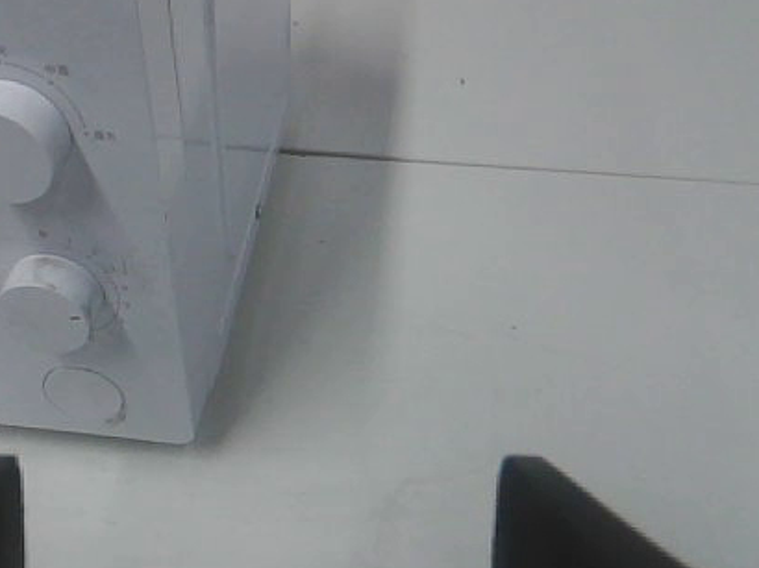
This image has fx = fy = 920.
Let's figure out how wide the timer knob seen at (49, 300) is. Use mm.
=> Roughly 34 millimeters.
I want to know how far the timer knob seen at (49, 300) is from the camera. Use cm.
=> Roughly 33.3 centimeters.
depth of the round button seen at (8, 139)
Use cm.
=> Roughly 28.6 centimeters.
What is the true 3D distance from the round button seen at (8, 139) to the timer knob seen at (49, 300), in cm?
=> Roughly 6.9 centimeters.
